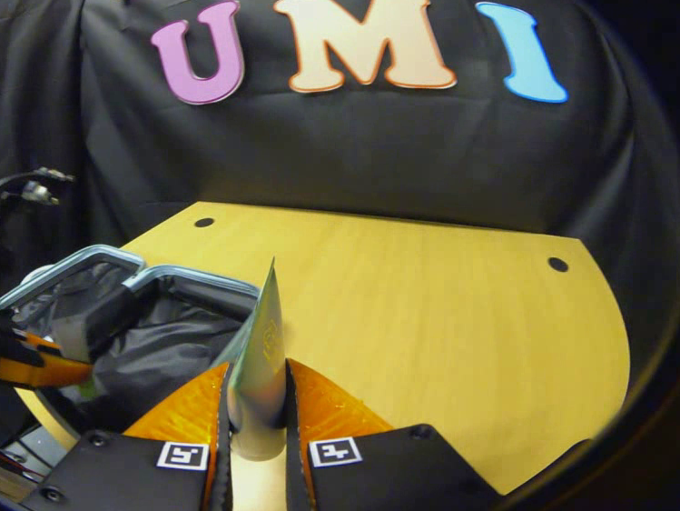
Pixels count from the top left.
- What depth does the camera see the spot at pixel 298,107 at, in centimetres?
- around 57.9 cm
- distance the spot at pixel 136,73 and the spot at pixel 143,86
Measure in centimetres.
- around 6.3 cm
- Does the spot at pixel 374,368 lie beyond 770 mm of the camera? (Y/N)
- N
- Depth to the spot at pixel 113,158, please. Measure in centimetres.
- around 68.8 cm
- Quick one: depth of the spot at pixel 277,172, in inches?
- around 27.2 in
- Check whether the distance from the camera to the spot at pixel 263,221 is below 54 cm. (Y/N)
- N
